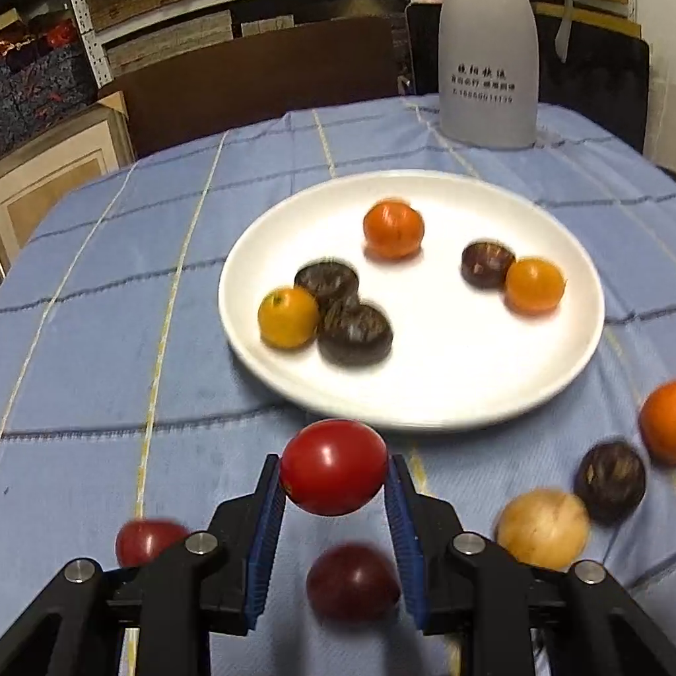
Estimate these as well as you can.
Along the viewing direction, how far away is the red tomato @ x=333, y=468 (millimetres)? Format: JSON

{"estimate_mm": 104}

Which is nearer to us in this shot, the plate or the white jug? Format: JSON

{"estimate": "plate"}

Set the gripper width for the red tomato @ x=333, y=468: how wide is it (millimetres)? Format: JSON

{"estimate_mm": 30}

